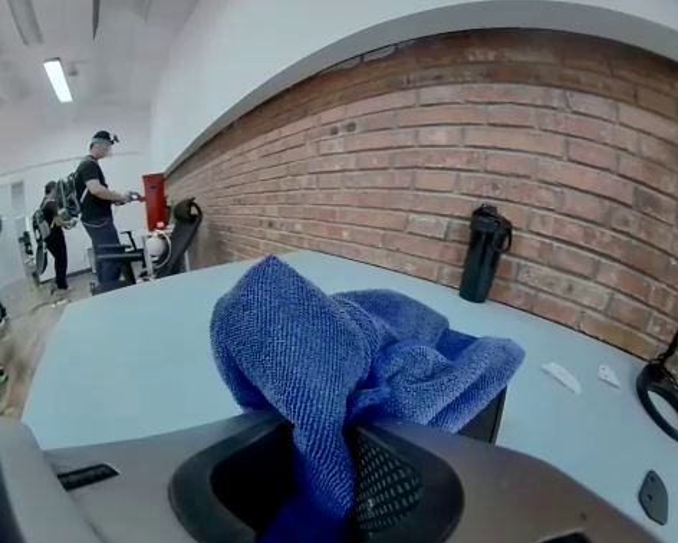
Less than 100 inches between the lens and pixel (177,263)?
Yes

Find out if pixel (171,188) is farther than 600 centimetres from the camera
No

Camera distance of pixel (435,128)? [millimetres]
492 millimetres

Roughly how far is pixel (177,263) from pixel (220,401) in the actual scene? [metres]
1.375 metres

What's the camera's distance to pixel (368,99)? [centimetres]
58.7 centimetres

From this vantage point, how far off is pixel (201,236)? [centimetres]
181.2 centimetres

